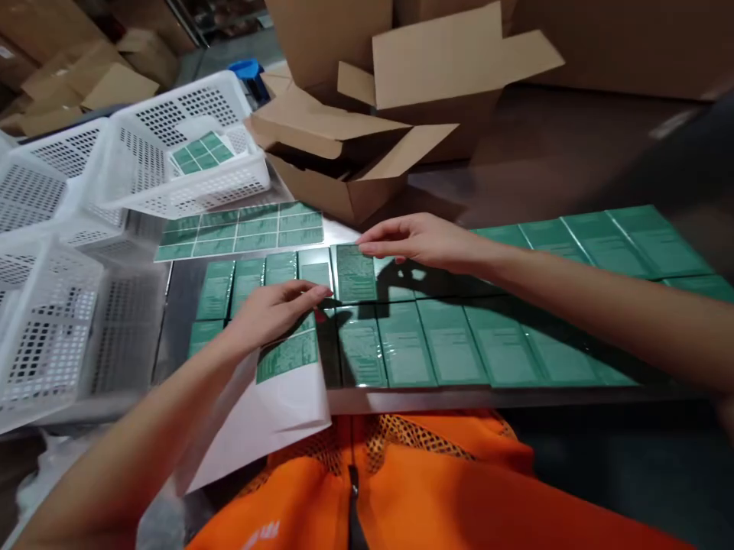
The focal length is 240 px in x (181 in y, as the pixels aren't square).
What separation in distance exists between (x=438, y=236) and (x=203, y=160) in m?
0.638

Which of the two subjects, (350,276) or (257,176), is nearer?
(350,276)

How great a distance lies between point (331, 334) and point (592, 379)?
0.870 ft

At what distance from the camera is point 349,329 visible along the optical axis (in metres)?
0.301

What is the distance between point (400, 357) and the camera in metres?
0.287

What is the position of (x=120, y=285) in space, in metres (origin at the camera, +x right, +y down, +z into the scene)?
(-0.521, 0.031, 0.440)

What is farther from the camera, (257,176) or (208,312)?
(257,176)

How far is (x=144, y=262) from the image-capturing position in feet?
1.659

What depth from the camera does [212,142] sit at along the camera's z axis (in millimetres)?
536

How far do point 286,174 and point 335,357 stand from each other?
382 millimetres

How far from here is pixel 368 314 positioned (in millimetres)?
309

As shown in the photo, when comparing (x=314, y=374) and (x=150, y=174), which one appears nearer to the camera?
(x=314, y=374)

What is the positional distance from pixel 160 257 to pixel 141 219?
0.210m

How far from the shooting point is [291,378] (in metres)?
0.198

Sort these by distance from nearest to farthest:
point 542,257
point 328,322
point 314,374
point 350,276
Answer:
point 314,374, point 542,257, point 350,276, point 328,322

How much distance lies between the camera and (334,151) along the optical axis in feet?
0.799

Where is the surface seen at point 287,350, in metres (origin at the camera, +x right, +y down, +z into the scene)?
(-0.076, 0.095, 0.222)

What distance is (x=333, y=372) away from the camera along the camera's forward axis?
28.4 centimetres

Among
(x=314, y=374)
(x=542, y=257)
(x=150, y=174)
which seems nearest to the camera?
(x=314, y=374)

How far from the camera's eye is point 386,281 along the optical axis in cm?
32.5

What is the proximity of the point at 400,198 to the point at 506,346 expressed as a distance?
327 millimetres

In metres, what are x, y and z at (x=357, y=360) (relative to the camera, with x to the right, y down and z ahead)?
(-0.013, 0.133, 0.285)

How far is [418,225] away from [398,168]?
8.9cm
